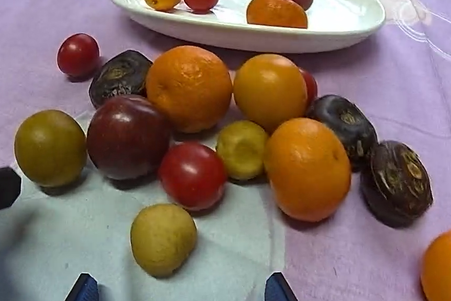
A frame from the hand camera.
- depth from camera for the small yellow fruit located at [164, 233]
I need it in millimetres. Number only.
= 119
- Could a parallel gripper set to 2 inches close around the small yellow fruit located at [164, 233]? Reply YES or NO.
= YES
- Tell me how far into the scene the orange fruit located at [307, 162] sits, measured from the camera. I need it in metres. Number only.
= 0.118
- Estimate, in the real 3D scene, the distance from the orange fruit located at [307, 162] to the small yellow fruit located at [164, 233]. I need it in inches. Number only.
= 2.4
